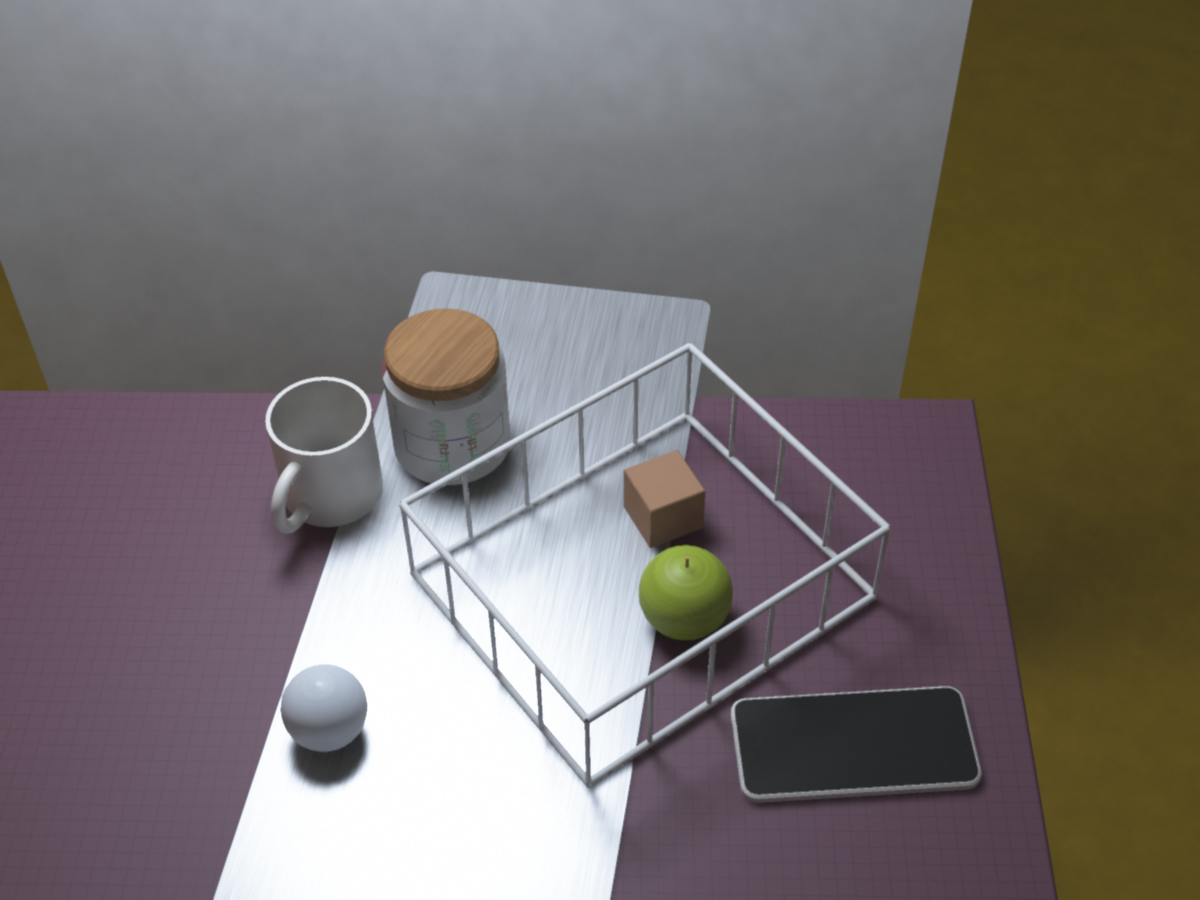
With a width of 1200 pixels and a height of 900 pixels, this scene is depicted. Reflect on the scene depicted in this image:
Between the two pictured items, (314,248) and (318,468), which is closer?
(318,468)

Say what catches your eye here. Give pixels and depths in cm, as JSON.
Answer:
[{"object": "ball", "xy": [324, 707], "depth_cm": 108.0}, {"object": "mug", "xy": [328, 474], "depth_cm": 119.8}]

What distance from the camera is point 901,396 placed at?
2.598 m

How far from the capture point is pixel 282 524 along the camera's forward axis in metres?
1.190

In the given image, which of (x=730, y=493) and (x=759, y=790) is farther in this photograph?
(x=730, y=493)

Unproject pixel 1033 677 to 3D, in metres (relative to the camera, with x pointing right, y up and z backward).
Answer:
(0.579, -0.304, -2.264)

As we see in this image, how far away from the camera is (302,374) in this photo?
1.755 meters

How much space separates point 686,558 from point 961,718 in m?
0.211

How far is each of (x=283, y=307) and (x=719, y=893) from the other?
84.9cm

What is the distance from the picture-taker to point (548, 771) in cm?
110.8

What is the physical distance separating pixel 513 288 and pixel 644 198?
22.0cm

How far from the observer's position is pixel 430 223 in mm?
1594

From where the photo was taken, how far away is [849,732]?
1118mm

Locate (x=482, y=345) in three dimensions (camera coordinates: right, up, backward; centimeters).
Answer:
(-8.4, 7.5, -121.2)

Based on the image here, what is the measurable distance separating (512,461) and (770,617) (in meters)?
0.268

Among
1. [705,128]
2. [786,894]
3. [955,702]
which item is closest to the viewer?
[786,894]

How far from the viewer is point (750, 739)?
3.659ft

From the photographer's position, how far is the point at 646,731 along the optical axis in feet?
3.706
